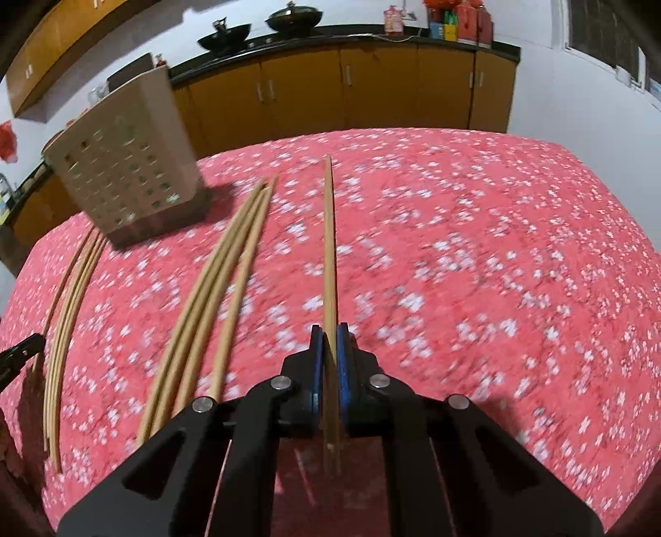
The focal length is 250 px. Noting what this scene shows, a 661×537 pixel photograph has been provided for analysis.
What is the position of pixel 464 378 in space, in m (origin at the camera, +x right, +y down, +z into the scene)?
(0.067, 0.055, 0.106)

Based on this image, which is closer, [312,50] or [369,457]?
[369,457]

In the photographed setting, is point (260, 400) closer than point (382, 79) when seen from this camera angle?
Yes

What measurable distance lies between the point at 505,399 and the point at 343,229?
151mm

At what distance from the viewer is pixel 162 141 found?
14.3 centimetres

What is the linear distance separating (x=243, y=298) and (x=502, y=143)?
0.38m

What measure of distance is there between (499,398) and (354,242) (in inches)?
5.22

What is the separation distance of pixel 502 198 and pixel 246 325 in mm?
238

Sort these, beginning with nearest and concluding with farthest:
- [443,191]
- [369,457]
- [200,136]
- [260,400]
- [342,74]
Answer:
[260,400] < [369,457] < [443,191] < [342,74] < [200,136]

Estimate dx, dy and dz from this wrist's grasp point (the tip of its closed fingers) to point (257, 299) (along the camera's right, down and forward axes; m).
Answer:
(-0.045, -0.018, 0.020)

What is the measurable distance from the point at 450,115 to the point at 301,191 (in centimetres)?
148.2

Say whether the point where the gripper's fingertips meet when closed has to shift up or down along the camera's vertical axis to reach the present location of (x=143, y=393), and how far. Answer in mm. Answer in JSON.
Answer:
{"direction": "down", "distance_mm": 41}

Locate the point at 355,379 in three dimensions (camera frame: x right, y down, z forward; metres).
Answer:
(0.008, 0.035, 0.075)

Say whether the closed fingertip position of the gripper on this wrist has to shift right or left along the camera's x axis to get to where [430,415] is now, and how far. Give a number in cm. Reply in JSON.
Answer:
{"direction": "right", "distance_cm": 2.9}

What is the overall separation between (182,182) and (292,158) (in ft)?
0.41

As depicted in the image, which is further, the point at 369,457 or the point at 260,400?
the point at 369,457

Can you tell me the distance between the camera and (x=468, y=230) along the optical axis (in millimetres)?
170

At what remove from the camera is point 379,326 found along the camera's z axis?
13.1 centimetres

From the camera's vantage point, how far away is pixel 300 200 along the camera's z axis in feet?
0.68

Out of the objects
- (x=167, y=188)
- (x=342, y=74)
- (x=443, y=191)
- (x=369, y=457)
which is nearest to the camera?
(x=369, y=457)

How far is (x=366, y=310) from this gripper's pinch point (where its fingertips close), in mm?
25

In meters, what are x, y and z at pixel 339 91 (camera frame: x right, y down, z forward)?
(0.050, -0.878, 1.050)

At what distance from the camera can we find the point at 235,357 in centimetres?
12.7

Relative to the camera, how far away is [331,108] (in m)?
1.12

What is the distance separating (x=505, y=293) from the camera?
5.21 inches

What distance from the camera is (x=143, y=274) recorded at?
0.571 ft

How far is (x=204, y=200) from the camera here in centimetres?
21.3
